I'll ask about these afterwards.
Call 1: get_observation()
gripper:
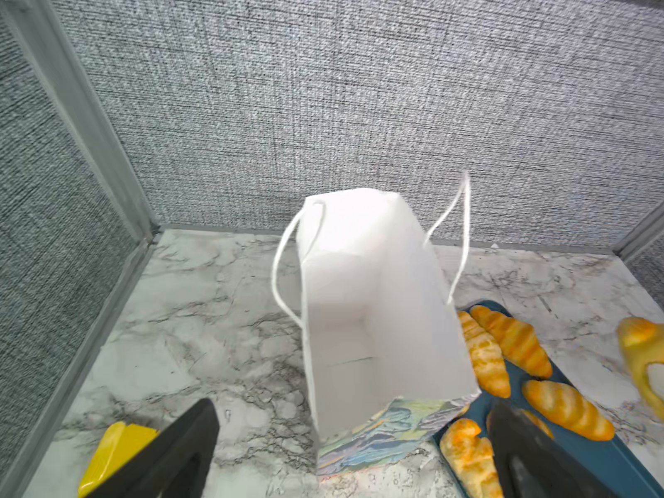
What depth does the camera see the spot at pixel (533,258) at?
0.643 m.
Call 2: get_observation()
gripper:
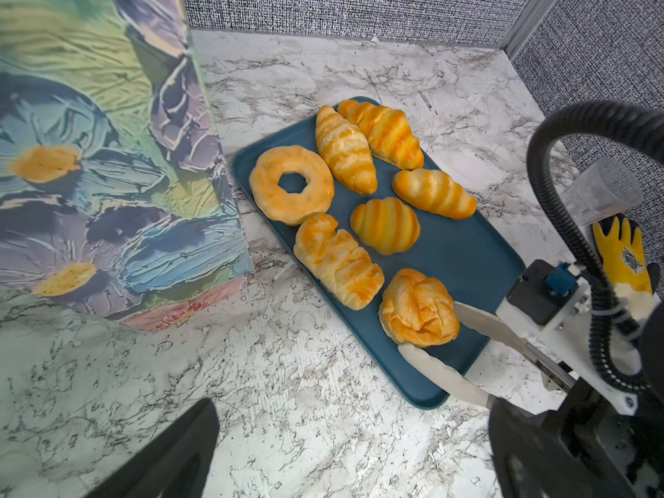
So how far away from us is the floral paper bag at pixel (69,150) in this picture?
0.116 m.
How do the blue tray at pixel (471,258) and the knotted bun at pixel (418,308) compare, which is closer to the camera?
The knotted bun.
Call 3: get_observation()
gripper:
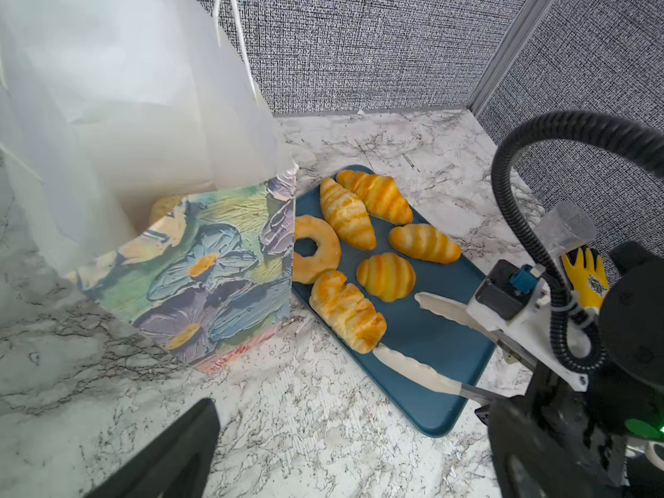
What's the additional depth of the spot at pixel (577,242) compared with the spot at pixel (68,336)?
0.133 m.
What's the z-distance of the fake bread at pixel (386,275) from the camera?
0.393 m.
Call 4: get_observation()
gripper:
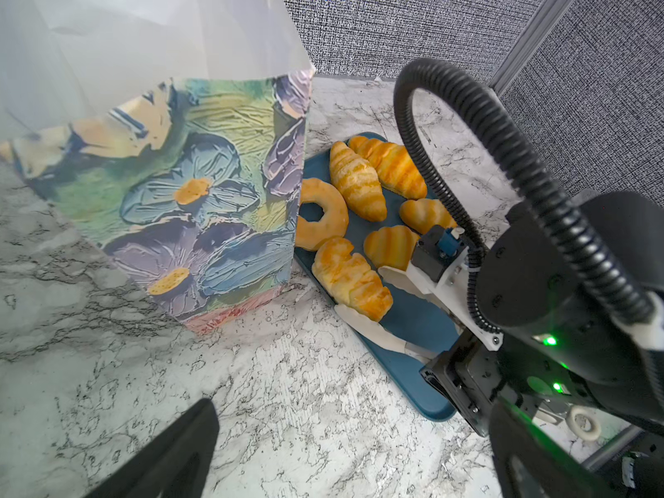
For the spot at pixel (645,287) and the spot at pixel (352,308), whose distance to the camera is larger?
The spot at pixel (352,308).
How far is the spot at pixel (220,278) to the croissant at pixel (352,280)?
0.154 m.
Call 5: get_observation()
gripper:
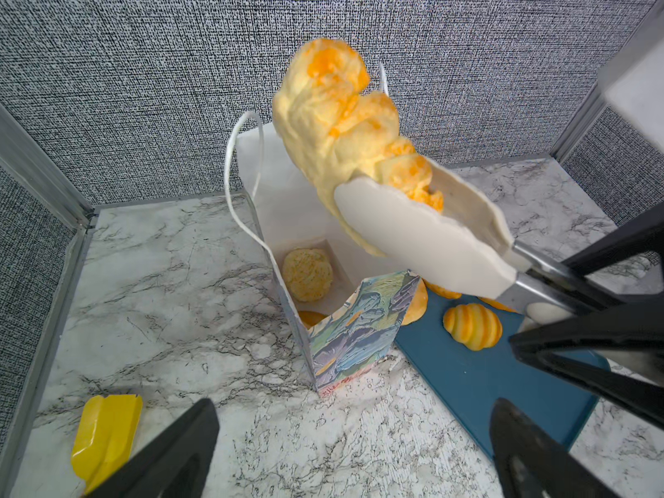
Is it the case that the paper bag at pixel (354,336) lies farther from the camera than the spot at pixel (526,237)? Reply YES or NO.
NO.
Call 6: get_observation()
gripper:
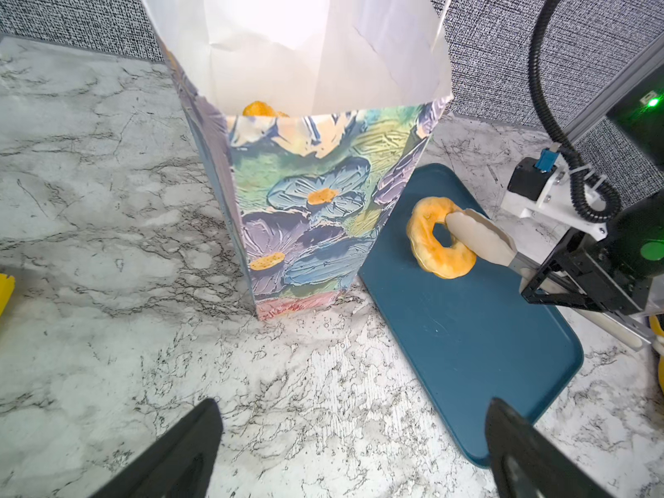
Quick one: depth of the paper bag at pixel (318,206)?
0.173 m.
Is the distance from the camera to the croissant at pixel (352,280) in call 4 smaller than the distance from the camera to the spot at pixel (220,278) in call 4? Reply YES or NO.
NO.
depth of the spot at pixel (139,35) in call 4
0.258 m.
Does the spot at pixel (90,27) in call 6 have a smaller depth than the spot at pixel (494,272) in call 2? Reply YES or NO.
NO.
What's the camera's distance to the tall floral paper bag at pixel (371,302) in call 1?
0.449 m.
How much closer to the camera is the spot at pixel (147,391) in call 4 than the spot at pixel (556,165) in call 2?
0.233 m.
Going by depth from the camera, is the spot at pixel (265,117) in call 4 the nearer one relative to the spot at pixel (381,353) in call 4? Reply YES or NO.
YES.
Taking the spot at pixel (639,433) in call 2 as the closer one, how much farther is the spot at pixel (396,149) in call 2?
0.248 m.
